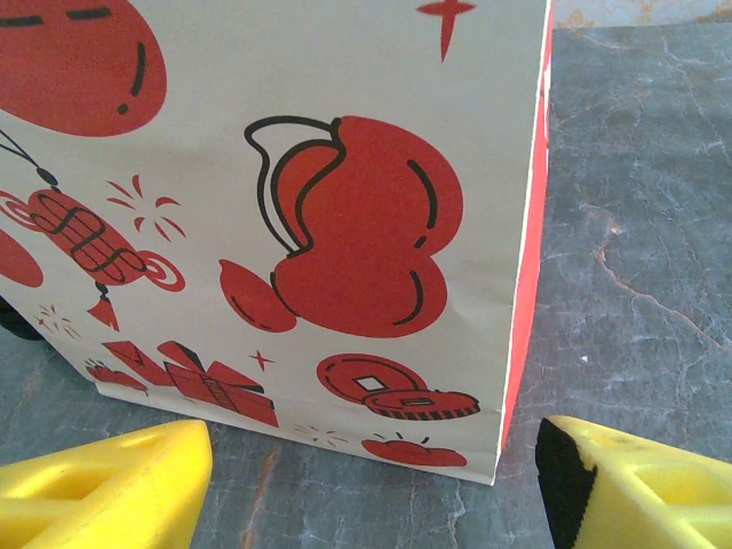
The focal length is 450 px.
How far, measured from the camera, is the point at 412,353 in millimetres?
121

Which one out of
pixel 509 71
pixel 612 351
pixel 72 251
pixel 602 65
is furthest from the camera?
pixel 602 65

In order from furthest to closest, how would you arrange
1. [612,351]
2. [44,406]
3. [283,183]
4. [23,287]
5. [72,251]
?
[44,406] → [612,351] → [23,287] → [72,251] → [283,183]

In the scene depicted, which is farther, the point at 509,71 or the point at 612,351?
the point at 612,351

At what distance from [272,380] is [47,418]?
0.171 meters

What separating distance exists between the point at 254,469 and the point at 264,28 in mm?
187

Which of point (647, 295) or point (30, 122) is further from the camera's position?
point (647, 295)

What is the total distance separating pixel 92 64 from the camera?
8.4 centimetres

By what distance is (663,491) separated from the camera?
70 millimetres

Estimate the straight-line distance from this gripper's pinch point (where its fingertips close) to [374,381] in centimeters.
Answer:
4.4

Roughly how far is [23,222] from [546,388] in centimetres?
21.0

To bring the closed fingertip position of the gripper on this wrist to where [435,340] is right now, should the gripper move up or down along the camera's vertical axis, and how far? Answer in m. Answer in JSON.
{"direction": "up", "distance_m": 0.018}

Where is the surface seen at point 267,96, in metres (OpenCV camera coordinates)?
(-0.016, -0.031, 0.079)

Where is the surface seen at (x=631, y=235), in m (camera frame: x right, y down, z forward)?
(0.158, -0.024, 0.261)

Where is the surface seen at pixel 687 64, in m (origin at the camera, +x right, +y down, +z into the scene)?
(0.286, -0.184, 0.390)

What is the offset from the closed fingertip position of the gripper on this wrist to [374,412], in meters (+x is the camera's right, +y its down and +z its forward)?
(0.004, 0.012, 0.060)

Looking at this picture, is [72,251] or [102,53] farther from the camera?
[72,251]

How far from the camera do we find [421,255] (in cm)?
9.4

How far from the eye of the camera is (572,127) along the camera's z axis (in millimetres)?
352

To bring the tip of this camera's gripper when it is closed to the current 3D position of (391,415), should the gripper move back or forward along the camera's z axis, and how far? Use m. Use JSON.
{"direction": "forward", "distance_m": 0.058}

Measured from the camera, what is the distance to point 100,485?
6.7 centimetres

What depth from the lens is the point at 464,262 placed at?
95mm

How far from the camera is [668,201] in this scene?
0.899 feet

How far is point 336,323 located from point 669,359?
171 mm

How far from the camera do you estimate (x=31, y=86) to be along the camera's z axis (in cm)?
9.4

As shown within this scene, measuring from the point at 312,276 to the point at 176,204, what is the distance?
0.118 ft

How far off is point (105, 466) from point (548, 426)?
0.079 metres
